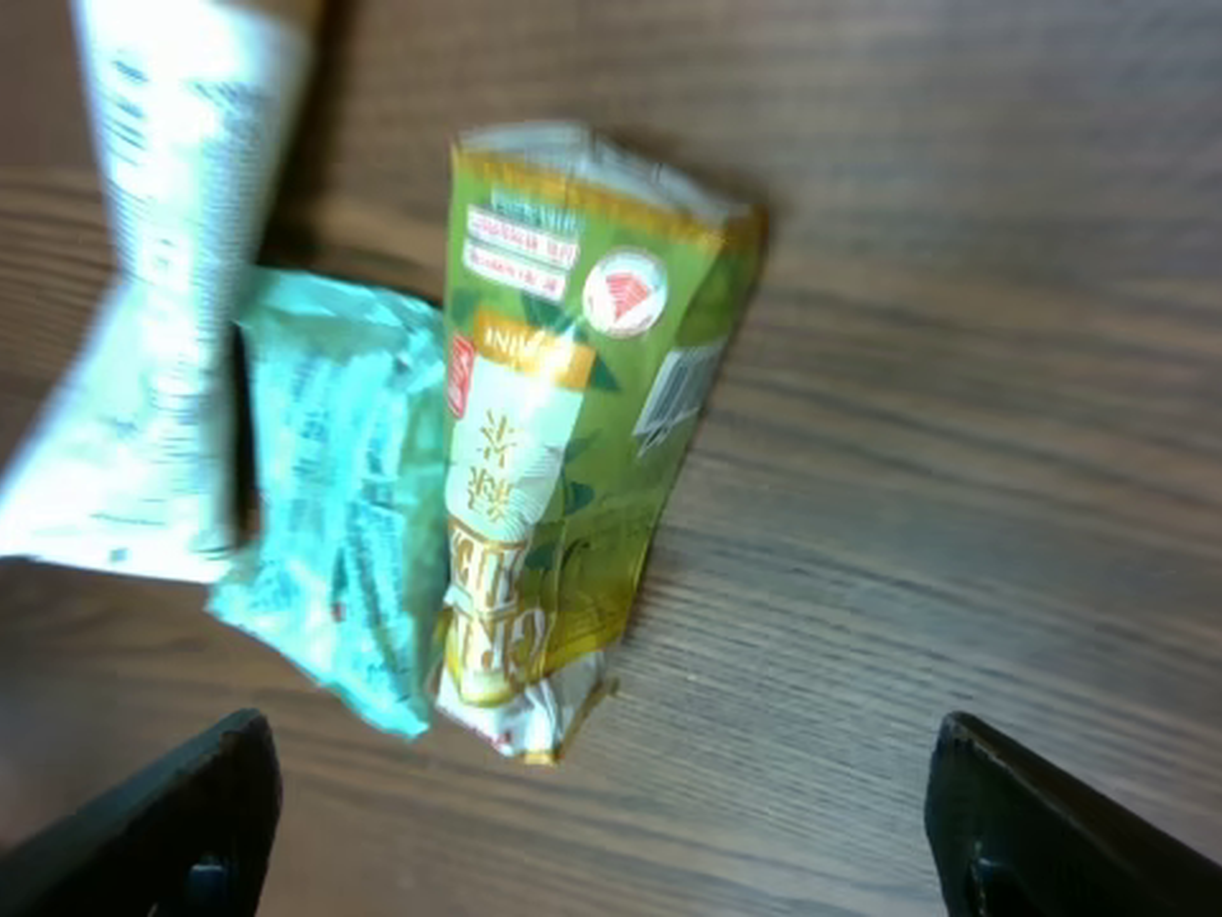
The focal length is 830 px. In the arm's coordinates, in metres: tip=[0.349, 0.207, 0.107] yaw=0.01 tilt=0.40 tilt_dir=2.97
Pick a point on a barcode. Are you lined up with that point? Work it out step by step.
Barcode: pixel (688, 370)
Going straight down, the gripper lands at: (786, 446)
Error right in the picture ≈ -0.016 m
Error up in the picture ≈ 0.024 m
Picture right, in the arm's axes = (cos(yaw), sin(yaw)) = (cos(0.01), sin(0.01)) = (1.000, 0.010)
Picture up, in the arm's axes = (-sin(yaw), cos(yaw)) = (-0.010, 1.000)
Move = error right * picture right + error up * picture up = -0.016 * (1.000, 0.010) + 0.024 * (-0.010, 1.000) = (-0.016, 0.024) m
Target = tip + move = (0.349, 0.207) + (-0.016, 0.024) = (0.333, 0.231) m
Distance to move = sqrt((-0.016)^2 + 0.024^2) = 0.029 m
Lined up (within 0.02 m)? 0.029 >= 0.02, so no
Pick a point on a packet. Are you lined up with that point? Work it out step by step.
Packet: pixel (602, 255)
Going straight down, the gripper lands at: (786, 446)
Error right in the picture ≈ -0.028 m
Error up in the picture ≈ 0.047 m
Picture right, in the arm's axes = (cos(yaw), sin(yaw)) = (cos(0.01), sin(0.01)) = (1.000, 0.010)
Picture up, in the arm's axes = (-sin(yaw), cos(yaw)) = (-0.010, 1.000)
Move = error right * picture right + error up * picture up = -0.028 * (1.000, 0.010) + 0.047 * (-0.010, 1.000) = (-0.028, 0.047) m
Target = tip + move = (0.349, 0.207) + (-0.028, 0.047) = (0.321, 0.254) m
Distance to move = sqrt((-0.028)^2 + 0.047^2) = 0.055 m
Lined up (within 0.02 m)? 0.055 >= 0.02, so no
